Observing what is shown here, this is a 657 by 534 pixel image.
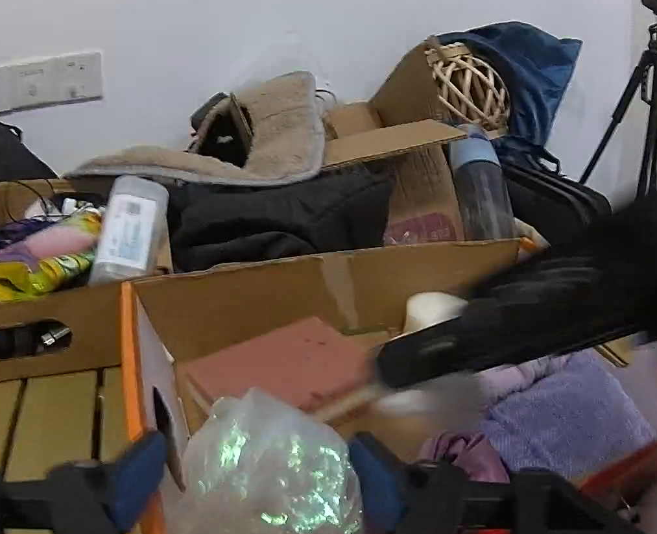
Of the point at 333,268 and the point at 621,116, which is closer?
the point at 333,268

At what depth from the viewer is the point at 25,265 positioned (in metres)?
0.295

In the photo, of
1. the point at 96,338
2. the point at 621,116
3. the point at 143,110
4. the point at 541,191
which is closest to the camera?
the point at 96,338

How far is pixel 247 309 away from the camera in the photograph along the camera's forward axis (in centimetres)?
32.8

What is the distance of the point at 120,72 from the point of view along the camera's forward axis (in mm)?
752

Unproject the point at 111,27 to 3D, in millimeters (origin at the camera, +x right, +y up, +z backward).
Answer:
(-358, 433, -715)

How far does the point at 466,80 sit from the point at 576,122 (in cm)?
52.8

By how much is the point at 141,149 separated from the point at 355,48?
0.548m

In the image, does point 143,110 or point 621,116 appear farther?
point 621,116

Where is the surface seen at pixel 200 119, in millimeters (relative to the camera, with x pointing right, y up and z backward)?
(-202, 245, -749)

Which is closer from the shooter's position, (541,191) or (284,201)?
(284,201)

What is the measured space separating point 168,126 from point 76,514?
848 mm

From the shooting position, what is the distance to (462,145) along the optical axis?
25.25 inches

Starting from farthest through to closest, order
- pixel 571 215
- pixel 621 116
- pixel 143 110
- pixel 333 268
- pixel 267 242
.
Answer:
pixel 621 116, pixel 143 110, pixel 571 215, pixel 267 242, pixel 333 268

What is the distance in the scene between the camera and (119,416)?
0.883 feet

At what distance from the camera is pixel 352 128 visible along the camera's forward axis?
79.7 centimetres

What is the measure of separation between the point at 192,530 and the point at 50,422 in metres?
0.190

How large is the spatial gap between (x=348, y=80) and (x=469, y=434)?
0.819m

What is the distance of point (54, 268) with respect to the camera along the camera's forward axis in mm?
286

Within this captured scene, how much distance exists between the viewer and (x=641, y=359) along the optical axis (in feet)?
0.941

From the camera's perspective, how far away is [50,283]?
11.32 inches

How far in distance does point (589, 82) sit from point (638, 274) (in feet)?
4.281

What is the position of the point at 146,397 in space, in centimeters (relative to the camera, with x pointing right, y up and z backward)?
(-8.1, -5.8, -20.1)
